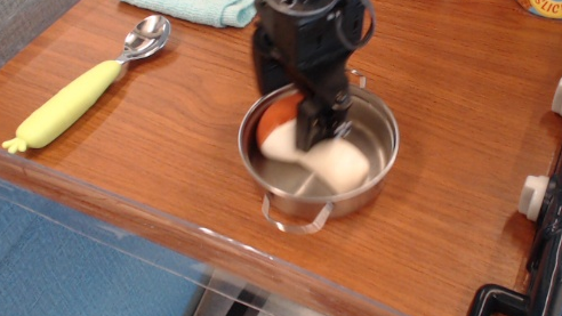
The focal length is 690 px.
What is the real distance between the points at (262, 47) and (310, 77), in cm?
5.4
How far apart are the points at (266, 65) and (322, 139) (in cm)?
5.9
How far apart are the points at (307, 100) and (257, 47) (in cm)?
5.6
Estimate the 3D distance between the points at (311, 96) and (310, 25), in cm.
4.5
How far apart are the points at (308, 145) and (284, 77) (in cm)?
5.9
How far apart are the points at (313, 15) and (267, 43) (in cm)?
7.4
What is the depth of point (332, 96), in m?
0.386
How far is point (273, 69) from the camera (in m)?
0.451
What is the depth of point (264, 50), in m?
0.433
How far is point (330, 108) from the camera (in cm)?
40.4
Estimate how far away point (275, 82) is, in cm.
46.0
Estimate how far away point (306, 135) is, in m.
0.415
